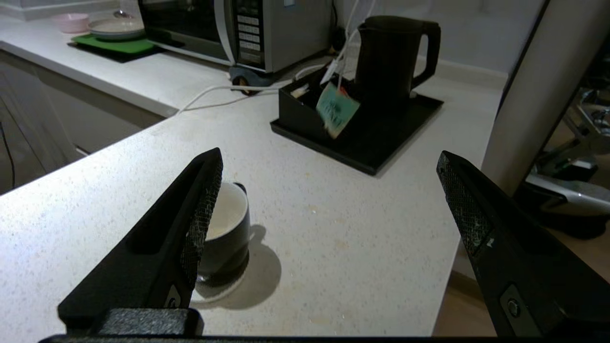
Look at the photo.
Is the black tray @ 381,143 less than 80 cm away from where the picture was taken? Yes or no?

Yes

Is the cup @ 228,229 less than 14 cm away from where the picture was taken? Yes or no?

No

Is the microwave @ 266,29 less than 40 cm away from where the picture was taken? Yes or no?

No

Is the kettle @ 388,57 less than 100 cm away from where the picture was taken? Yes or no?

Yes

